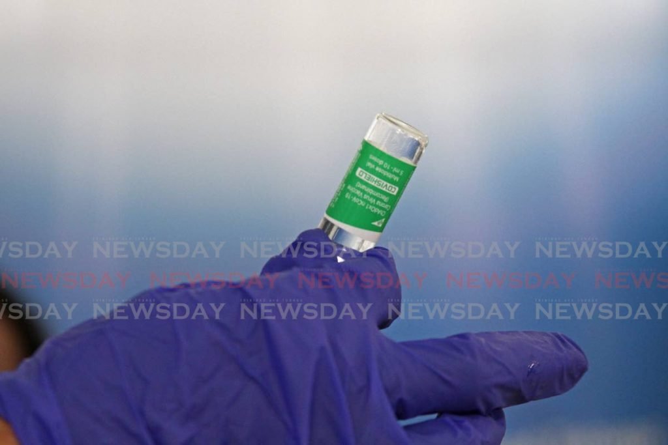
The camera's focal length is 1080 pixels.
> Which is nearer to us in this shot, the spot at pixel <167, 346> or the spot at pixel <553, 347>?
The spot at pixel <167, 346> is the nearer one.
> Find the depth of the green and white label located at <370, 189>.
I'd estimate 34.2 centimeters.
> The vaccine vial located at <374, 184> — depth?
34.2 centimeters.
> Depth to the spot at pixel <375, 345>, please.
It's roughly 32.8 centimeters from the lens.
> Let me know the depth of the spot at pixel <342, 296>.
I'd estimate 33.3 centimeters.
